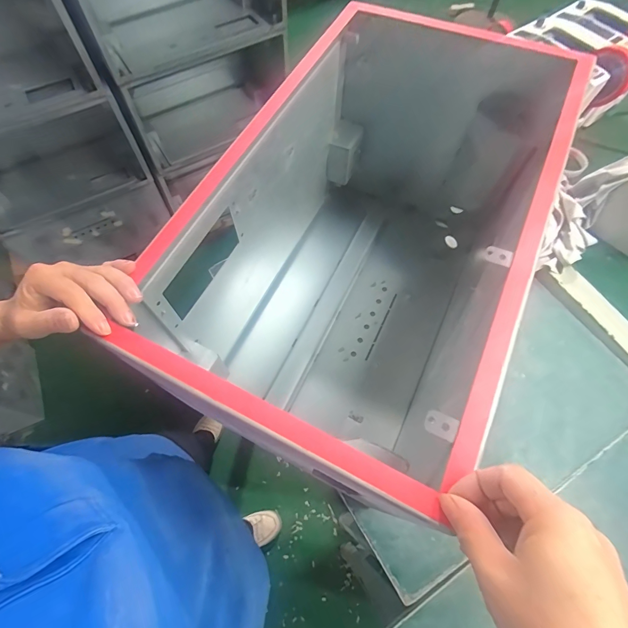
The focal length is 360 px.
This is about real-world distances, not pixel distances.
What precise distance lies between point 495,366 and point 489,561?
0.420 ft

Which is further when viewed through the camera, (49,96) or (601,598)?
(49,96)

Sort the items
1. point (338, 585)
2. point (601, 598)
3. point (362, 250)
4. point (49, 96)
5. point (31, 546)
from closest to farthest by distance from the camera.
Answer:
point (601, 598)
point (31, 546)
point (362, 250)
point (49, 96)
point (338, 585)

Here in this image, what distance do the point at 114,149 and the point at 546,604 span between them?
5.049 feet

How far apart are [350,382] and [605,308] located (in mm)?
453

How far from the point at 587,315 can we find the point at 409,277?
11.74 inches

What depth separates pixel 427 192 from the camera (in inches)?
27.27

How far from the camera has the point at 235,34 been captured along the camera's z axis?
1124 mm

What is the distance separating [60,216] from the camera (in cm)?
116.9

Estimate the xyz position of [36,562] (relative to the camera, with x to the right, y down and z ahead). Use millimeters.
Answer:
(-146, 132, 177)

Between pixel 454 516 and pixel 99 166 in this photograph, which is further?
pixel 99 166

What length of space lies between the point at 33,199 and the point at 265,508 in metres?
1.271

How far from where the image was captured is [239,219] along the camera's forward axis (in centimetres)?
42.5

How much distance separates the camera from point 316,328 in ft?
1.974

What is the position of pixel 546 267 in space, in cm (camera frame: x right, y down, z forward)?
(41.3, -8.2, 66.2)

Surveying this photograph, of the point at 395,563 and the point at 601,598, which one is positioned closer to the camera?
the point at 601,598

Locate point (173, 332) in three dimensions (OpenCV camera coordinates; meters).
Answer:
(-0.152, 0.020, 0.373)

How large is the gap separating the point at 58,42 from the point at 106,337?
101.1 centimetres

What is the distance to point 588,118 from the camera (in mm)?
837

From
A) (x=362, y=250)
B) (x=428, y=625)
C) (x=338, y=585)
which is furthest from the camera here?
(x=338, y=585)

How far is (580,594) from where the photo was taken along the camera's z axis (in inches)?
5.72

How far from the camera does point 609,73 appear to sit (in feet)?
2.338

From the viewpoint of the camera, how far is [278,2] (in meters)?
1.040
